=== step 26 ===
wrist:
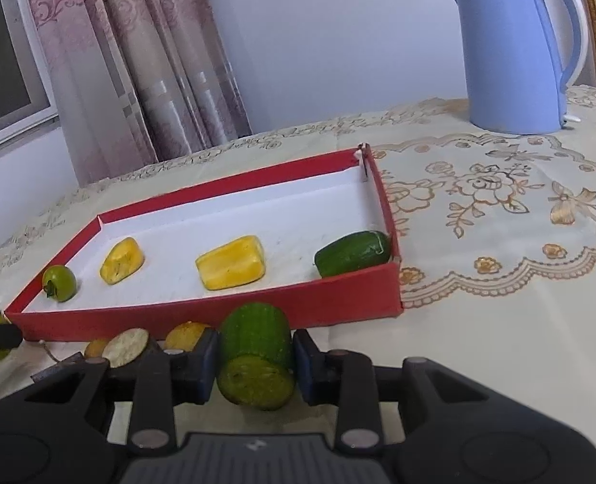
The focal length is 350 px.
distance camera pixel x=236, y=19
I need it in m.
1.158m
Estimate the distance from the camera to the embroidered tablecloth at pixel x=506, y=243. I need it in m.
0.215m
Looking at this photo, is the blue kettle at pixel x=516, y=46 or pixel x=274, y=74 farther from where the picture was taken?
pixel x=274, y=74
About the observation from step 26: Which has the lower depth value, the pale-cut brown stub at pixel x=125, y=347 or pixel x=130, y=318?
the pale-cut brown stub at pixel x=125, y=347
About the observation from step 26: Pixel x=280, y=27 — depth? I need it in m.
1.109m
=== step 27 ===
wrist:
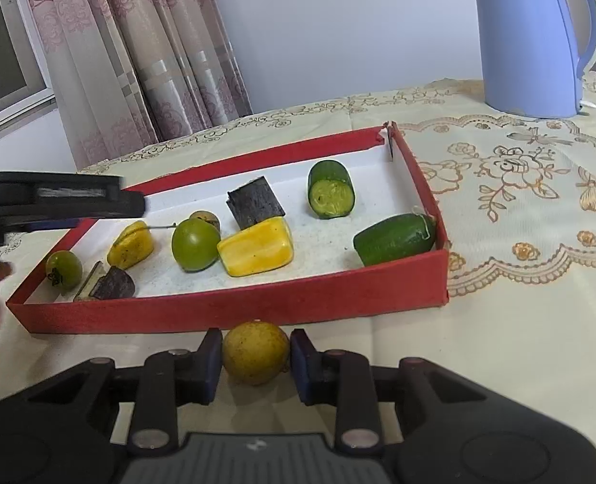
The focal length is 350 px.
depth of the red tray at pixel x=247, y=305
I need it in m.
0.175m
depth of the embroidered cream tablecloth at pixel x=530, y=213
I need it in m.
0.215m
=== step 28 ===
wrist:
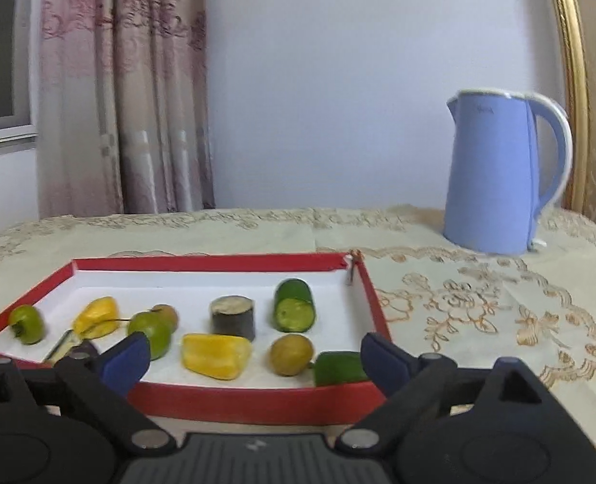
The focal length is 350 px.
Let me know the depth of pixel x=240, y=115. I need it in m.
1.296m
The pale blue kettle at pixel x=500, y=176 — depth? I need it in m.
0.440m
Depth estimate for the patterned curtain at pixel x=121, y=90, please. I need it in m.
0.866m
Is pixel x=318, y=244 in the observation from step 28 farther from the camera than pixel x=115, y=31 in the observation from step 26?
no
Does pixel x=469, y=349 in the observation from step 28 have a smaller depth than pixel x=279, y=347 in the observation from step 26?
no
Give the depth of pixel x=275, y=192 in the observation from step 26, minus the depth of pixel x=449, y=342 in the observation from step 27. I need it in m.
0.200m
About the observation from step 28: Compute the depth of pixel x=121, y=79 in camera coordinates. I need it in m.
0.856m
